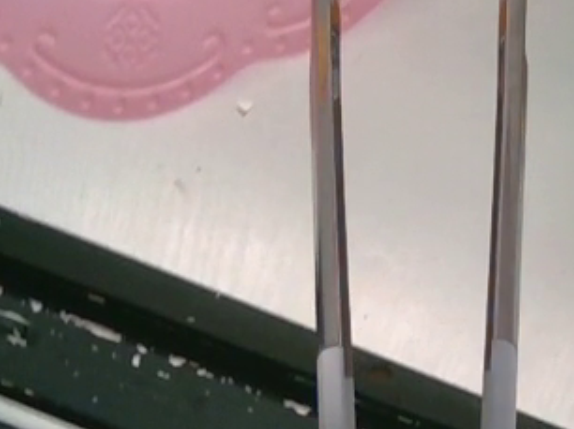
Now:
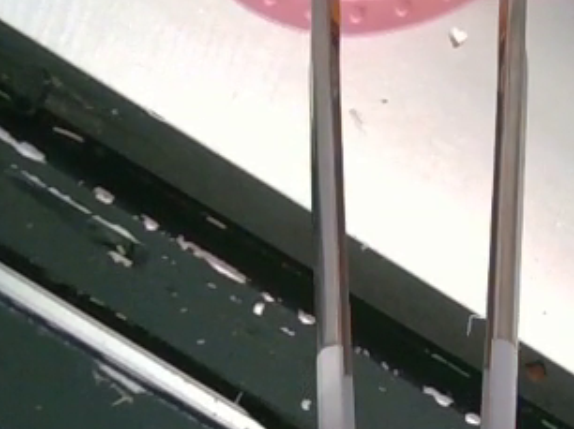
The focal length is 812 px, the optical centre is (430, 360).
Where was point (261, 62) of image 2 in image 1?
[97, 157]
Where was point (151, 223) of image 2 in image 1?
[36, 305]
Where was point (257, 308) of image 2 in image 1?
[135, 360]
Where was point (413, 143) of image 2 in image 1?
[228, 197]
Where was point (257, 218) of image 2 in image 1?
[127, 287]
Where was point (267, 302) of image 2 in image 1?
[142, 354]
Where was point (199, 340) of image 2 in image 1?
[93, 398]
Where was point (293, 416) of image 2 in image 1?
out of view
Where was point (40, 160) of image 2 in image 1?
out of view
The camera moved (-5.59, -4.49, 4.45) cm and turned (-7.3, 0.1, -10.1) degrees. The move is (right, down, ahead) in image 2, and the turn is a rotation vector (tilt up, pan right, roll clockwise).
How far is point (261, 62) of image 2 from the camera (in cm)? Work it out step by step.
In image 1: (97, 157)
Lens distortion: small
Without the rotation = (97, 157) rotated by (7.3, -0.1, 10.1) degrees = (132, -16)
Disparity in x = 132 - 261 = -129 px
Pixels from centre = 132 - 430 = -298 px
Depth = (focal length · move right - pixels from centre · move ahead) / disparity = (812 · (-5.59) - (-298) · 4.45) / (-129) = (-4539.08 - (-1326.1)) / (-129) = -3212.98 / (-129) = 24.9 cm
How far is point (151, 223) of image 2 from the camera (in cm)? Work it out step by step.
In image 1: (36, 305)
Lens distortion: small
Without the rotation = (36, 305) rotated by (7.3, -0.1, 10.1) degrees = (51, 129)
Disparity in x = 51 - 151 = -100 px
Pixels from centre = 51 - 430 = -379 px
Depth = (focal length · move right - pixels from centre · move ahead) / disparity = (812 · (-5.59) - (-379) · 4.45) / (-100) = (-4539.08 - (-1686.55)) / (-100) = -2852.53 / (-100) = 28.5 cm
